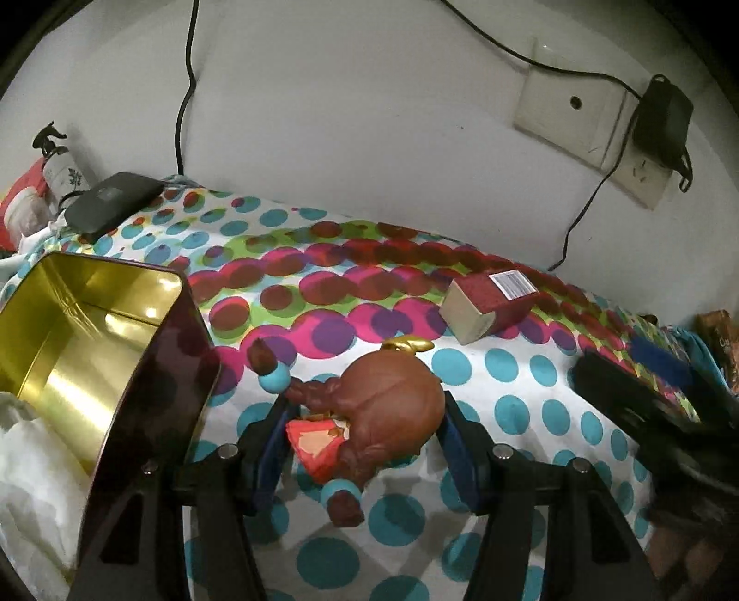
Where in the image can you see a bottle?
[60,167]

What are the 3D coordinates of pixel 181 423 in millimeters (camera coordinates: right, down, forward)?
(-76, 43, 94)

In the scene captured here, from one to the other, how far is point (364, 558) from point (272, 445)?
63 mm

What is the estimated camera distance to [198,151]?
0.216m

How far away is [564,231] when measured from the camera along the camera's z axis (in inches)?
8.08

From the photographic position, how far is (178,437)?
9.1cm

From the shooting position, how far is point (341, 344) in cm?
15.3

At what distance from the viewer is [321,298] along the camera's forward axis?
171 mm

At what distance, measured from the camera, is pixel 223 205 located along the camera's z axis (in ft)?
0.754

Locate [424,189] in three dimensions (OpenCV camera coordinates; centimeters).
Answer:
(4.9, -10.8, 21.6)

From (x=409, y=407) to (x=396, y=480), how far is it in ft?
0.150

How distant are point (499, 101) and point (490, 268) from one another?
0.459 ft

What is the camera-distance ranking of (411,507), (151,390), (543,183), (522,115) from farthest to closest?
(543,183), (522,115), (411,507), (151,390)

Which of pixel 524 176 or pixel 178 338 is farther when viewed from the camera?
pixel 524 176

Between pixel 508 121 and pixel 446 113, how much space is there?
49mm

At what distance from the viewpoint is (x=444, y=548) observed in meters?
0.089

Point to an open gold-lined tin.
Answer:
[83, 342]

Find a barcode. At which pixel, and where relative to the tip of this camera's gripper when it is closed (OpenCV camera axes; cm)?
(515, 285), offset (9.6, -5.6, 3.2)

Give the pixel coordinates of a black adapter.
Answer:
[660,120]

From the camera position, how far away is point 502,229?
0.735 feet

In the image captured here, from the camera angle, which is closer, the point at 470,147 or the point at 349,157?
the point at 470,147
